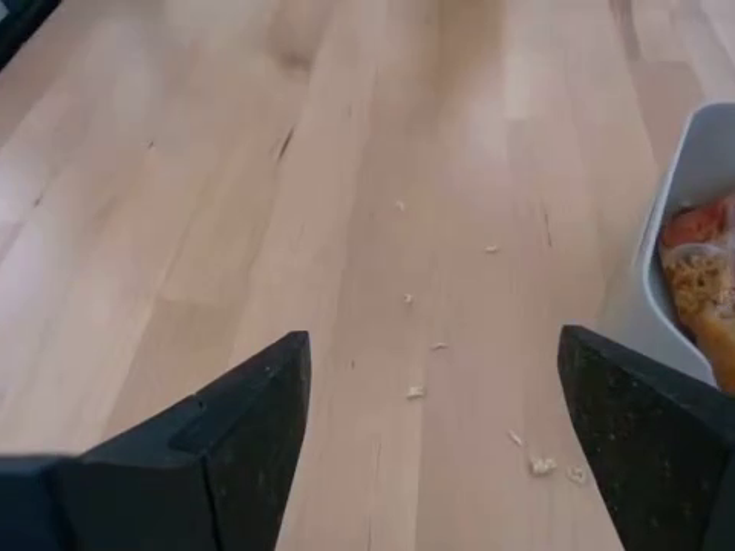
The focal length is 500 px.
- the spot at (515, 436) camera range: 22 centimeters.
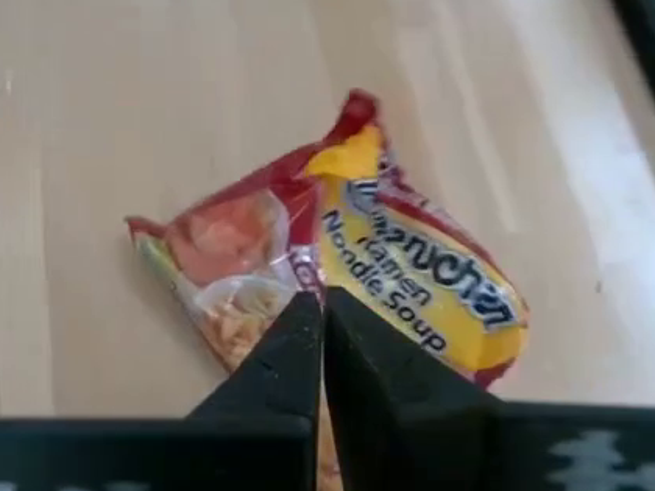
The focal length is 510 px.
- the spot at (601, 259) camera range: 29 centimeters.
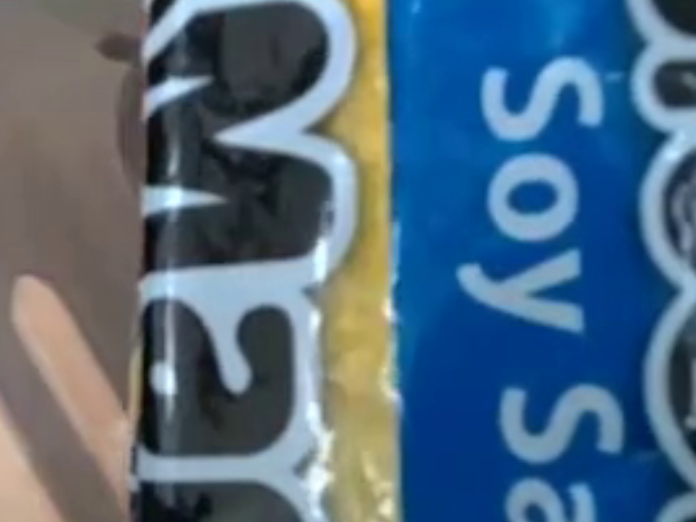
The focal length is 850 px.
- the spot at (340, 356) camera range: 6 centimeters.
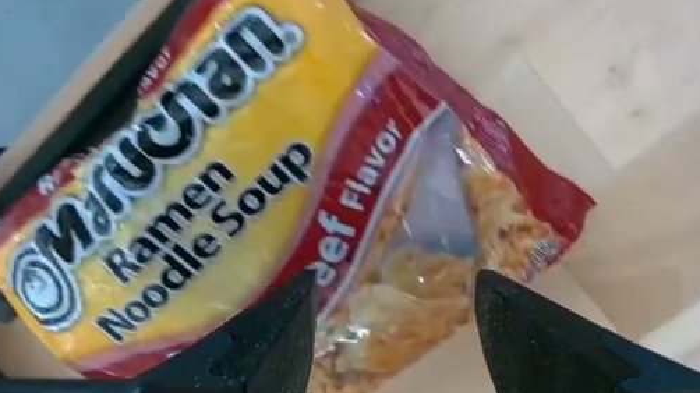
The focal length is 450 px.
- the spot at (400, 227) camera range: 12 centimeters.
